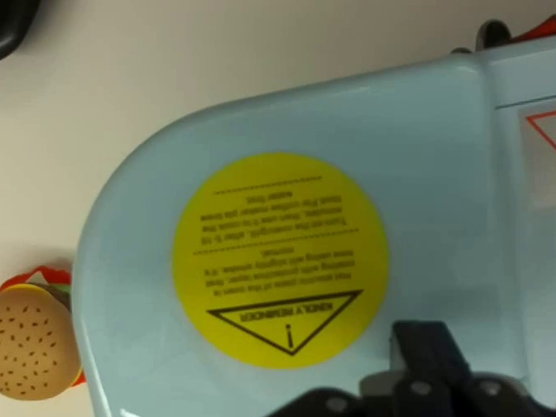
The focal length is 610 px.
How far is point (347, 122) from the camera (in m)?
0.173
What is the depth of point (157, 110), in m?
0.372
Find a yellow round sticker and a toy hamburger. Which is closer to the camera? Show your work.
Yellow round sticker: pixel (281, 261), depth ≈ 18.1 cm
Toy hamburger: pixel (21, 329), depth ≈ 33.9 cm
Compare the depths: 18.1 < 33.9
Answer: yellow round sticker
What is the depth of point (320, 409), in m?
0.118
